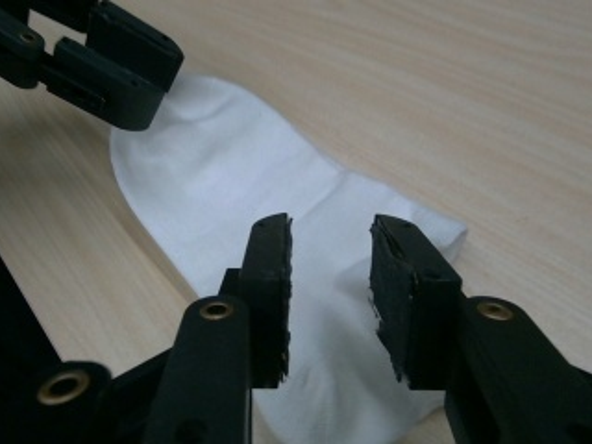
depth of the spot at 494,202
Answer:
The camera is 16.2 centimetres from the spot at 494,202.
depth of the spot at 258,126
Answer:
The camera is 20.0 centimetres from the spot at 258,126.
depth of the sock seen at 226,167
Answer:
The camera is 19.1 centimetres from the sock seen at 226,167.
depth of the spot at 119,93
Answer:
The camera is 15.7 centimetres from the spot at 119,93.
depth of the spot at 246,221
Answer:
The camera is 17.4 centimetres from the spot at 246,221.
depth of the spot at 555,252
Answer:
The camera is 14.7 centimetres from the spot at 555,252.
